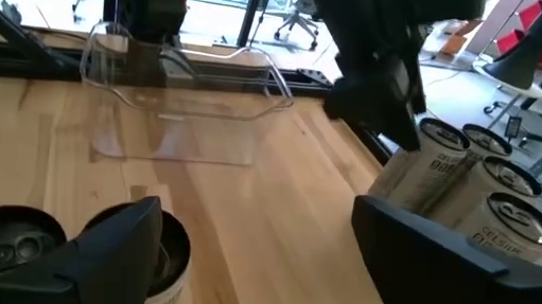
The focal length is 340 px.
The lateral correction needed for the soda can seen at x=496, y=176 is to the right.
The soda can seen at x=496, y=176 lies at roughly 32.4 cm from the camera.
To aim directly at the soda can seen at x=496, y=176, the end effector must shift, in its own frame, down.
